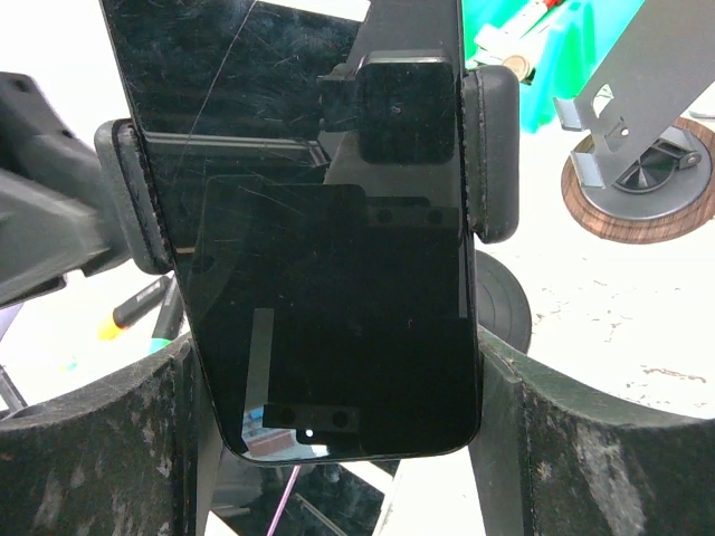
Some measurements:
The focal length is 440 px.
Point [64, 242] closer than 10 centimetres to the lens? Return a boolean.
false
